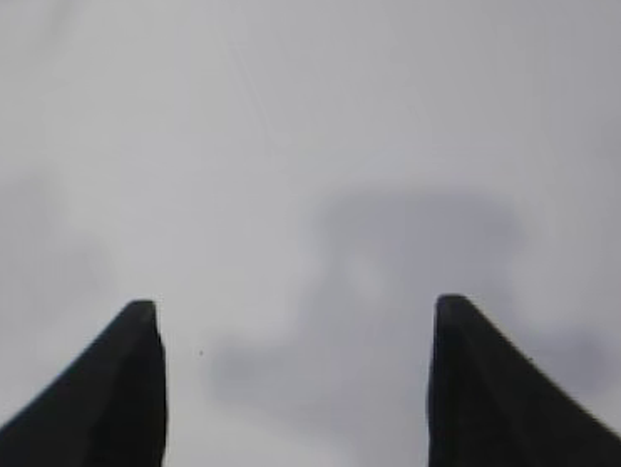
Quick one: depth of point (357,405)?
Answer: About 368 millimetres.
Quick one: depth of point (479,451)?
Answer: About 92 millimetres.
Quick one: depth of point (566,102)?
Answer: About 483 millimetres.
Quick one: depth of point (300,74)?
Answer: About 469 millimetres.
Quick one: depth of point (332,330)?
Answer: About 386 millimetres.
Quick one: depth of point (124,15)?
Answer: About 476 millimetres.
